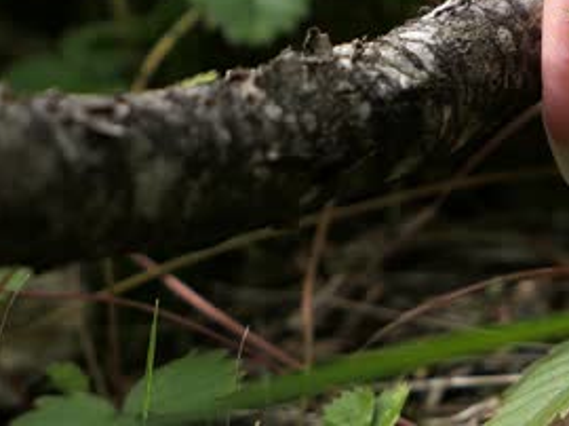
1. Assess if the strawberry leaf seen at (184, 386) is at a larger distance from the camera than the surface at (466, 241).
No
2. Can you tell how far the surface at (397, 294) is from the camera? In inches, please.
~20.2 in
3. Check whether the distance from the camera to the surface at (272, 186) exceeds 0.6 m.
No
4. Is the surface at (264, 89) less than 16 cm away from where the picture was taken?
No
